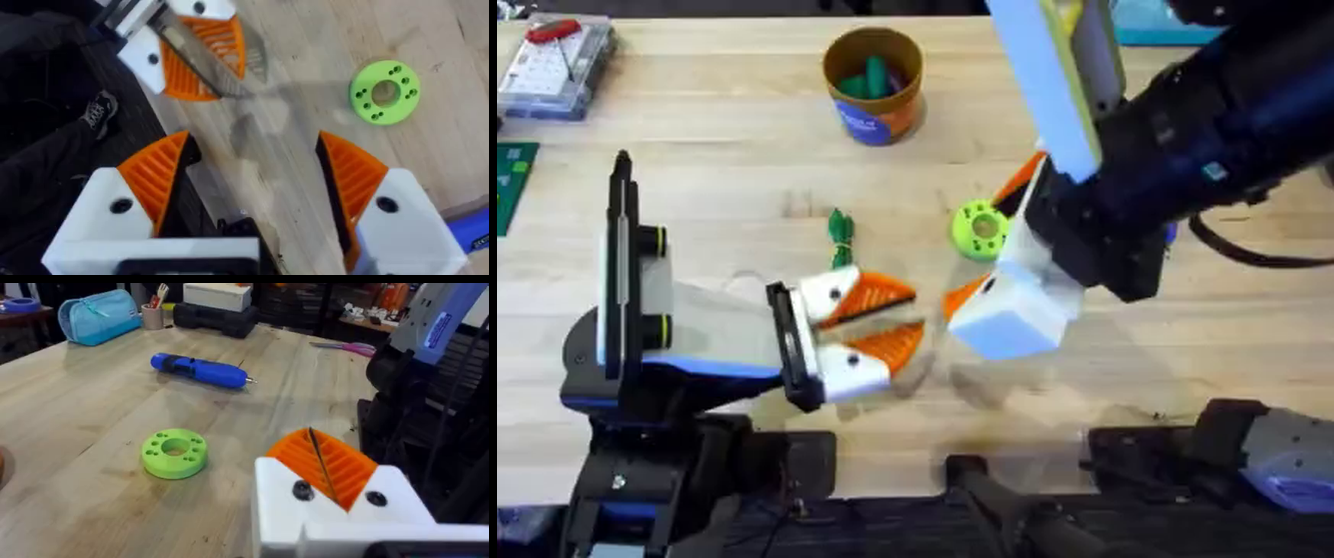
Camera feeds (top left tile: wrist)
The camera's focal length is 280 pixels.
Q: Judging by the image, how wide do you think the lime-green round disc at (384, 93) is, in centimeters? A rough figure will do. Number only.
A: 9
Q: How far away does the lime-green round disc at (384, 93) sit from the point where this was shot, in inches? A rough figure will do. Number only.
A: 16
